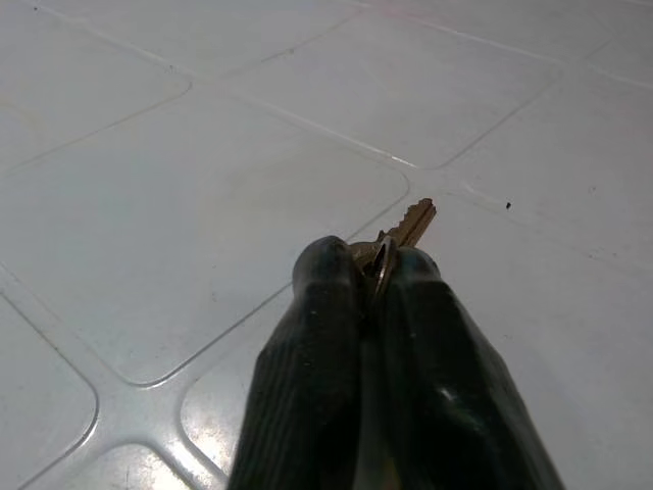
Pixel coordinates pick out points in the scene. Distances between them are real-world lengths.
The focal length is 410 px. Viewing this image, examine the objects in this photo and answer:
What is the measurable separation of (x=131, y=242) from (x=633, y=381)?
0.440 feet

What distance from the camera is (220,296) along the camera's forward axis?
0.354 ft

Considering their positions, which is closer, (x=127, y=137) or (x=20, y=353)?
(x=20, y=353)

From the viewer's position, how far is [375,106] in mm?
170

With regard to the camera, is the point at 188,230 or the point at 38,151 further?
the point at 38,151

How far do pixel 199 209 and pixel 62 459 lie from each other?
0.072 meters

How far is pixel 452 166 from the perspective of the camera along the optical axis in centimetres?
14.6

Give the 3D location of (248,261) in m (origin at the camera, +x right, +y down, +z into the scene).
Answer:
(-0.022, 0.005, 0.115)

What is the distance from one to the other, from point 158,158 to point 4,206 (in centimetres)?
4.9

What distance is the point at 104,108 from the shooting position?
0.545ft

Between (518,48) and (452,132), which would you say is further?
(518,48)

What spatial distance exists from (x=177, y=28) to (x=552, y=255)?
211mm

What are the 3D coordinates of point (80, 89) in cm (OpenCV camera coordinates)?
(-10.5, -6.7, 17.6)

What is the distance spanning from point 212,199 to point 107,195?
0.034 meters

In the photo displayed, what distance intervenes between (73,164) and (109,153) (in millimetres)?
12

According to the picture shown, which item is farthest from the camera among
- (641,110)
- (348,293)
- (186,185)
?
(641,110)

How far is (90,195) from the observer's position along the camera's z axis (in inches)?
5.22

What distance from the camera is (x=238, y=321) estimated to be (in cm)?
10.3

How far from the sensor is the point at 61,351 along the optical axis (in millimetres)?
97

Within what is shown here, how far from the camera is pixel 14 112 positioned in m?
0.163

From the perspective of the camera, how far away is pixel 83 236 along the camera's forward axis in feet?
0.398

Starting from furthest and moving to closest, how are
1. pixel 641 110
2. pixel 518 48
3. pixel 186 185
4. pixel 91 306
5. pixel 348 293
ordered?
pixel 518 48 > pixel 641 110 > pixel 186 185 > pixel 91 306 > pixel 348 293

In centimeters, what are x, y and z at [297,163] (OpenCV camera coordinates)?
(-1.0, -2.8, 14.5)
